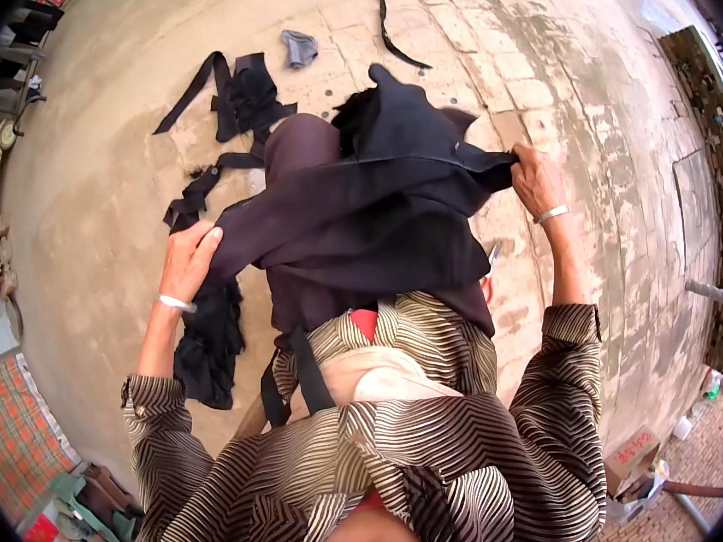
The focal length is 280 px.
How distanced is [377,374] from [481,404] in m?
0.12

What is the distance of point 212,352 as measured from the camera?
2.669 feet

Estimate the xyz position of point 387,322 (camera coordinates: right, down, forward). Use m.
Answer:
(0.031, 0.062, 0.338)

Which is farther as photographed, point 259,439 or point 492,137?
point 492,137

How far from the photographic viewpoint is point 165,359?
0.915ft

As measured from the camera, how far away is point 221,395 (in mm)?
855

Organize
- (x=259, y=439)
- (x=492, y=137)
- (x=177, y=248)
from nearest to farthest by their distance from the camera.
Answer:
(x=259, y=439)
(x=177, y=248)
(x=492, y=137)

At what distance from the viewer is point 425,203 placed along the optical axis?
0.33 meters

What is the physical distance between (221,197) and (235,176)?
0.08 m

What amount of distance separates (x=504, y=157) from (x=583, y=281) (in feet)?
0.66

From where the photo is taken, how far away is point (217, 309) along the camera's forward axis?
2.571 ft

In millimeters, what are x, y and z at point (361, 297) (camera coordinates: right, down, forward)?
(1, 37, 402)

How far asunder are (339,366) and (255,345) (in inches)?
24.76

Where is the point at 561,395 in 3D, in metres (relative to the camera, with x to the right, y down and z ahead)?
(0.217, 0.136, 0.229)

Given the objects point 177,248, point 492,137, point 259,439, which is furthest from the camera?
point 492,137

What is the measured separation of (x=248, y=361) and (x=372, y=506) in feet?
2.73

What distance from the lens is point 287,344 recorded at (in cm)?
39.5

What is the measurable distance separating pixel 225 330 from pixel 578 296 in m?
0.88

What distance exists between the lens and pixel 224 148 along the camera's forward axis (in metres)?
0.75

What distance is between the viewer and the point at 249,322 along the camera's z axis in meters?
0.85

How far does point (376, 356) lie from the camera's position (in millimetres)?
325

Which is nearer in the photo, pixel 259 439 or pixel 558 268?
pixel 259 439

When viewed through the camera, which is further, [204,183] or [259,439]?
[204,183]
